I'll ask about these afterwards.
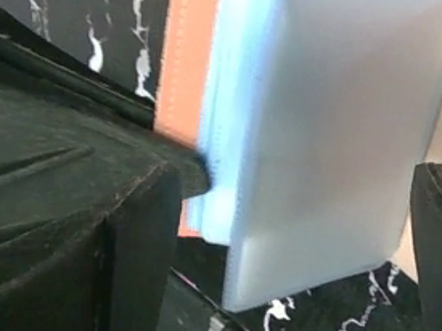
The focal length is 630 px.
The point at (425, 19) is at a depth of 0.15 m.
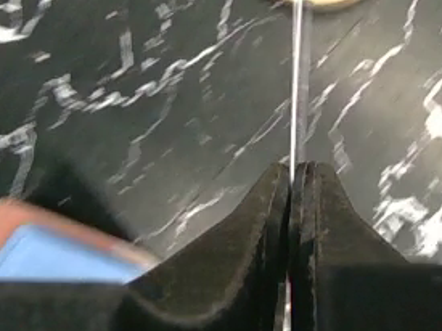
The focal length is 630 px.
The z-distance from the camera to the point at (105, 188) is 0.32 m.
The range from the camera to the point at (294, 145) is 0.30 m.
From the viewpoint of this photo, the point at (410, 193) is 0.30 m away.
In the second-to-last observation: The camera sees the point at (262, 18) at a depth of 0.14 m.
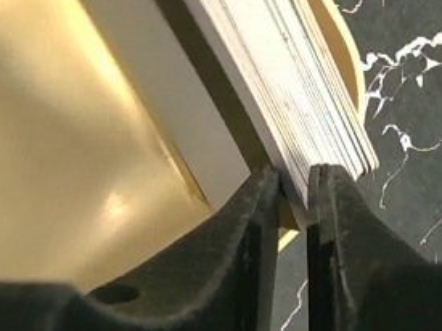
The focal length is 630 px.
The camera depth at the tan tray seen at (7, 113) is 0.18 m.
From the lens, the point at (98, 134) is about 0.19 m away.
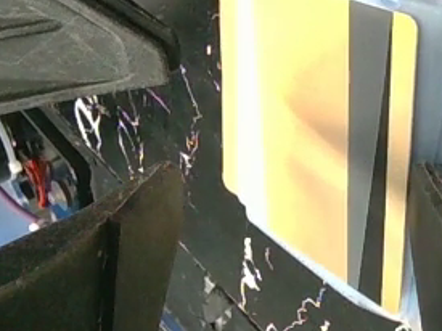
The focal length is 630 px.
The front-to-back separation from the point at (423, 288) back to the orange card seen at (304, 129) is 0.04 m.
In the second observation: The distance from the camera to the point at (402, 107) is 0.30 m.
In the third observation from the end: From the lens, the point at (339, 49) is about 0.30 m away.
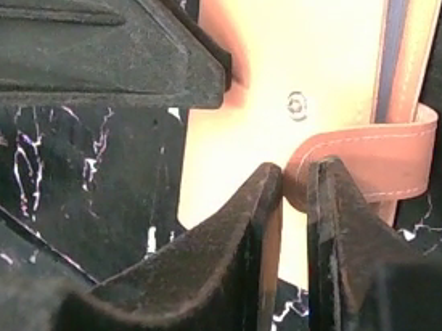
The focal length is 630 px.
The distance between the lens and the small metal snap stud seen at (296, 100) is 0.18 m.
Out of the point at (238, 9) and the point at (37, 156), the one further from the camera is the point at (37, 156).
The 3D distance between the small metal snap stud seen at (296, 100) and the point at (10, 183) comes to 0.20 m.
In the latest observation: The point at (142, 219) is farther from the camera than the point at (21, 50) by 0.09 m.
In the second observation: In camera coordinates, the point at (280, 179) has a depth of 0.13 m.
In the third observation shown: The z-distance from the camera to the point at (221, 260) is 0.09 m.
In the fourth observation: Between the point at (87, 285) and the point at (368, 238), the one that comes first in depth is the point at (87, 285).
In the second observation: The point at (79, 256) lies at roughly 0.28 m from the camera.
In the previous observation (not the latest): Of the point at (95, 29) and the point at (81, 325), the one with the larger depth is the point at (95, 29).
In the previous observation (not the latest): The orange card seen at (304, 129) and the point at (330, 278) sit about 0.05 m from each other.
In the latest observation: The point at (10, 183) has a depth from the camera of 0.34 m.
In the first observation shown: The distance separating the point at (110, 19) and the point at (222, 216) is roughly 0.15 m.
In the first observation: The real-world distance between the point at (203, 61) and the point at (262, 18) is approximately 0.03 m.
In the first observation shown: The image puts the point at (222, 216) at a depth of 0.17 m.
